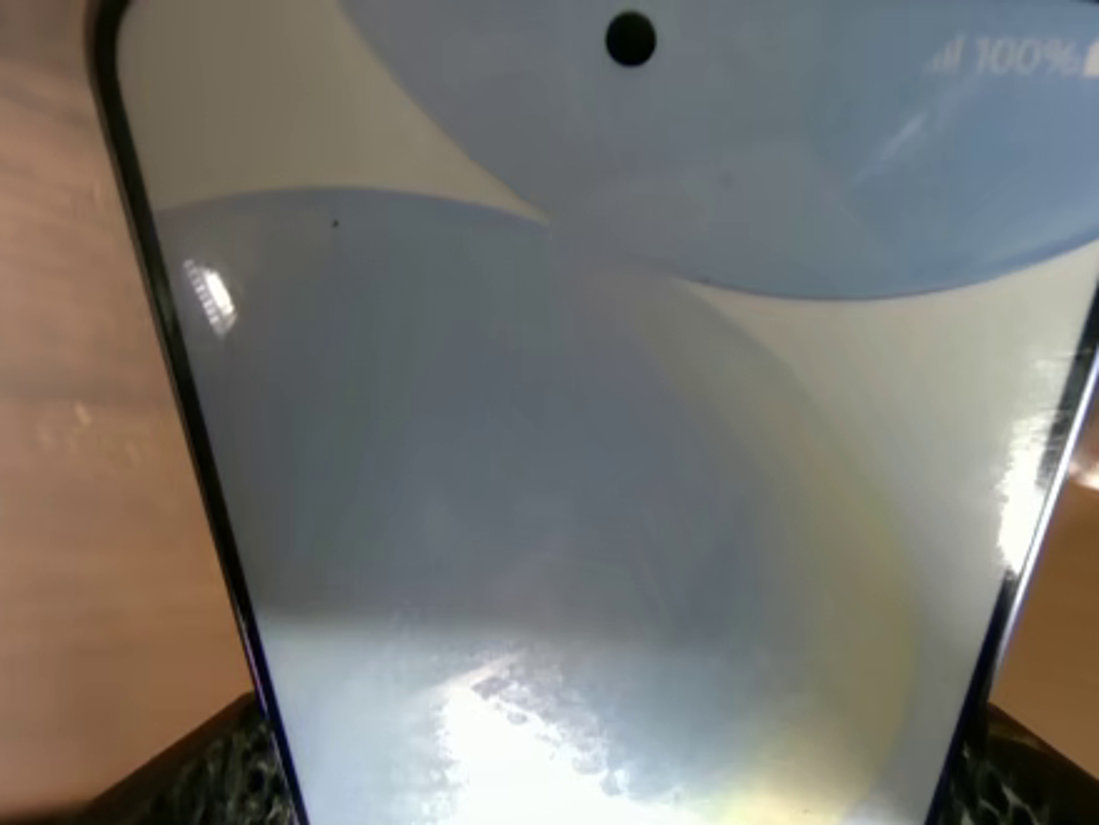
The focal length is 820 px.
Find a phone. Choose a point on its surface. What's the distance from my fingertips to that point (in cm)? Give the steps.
Where the fingertips would meet: pixel (623, 739), depth ≈ 9.5 cm
Phone: pixel (638, 278), depth ≈ 6.4 cm
Ahead = object depth - fingertip depth = 6.4 - 9.5 = -3.1 cm
Right of the fingertips ≈ 0.1 cm
Down from the fingertips ≈ -4.7 cm
Distance = sqrt(ahead^2 + right^2 + down^2) = sqrt((-3.1)^2 + 0.1^2 + (-4.7)^2) = 5.6 cm
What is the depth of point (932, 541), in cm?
7.4
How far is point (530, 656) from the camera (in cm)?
8.1
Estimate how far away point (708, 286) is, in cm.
6.5
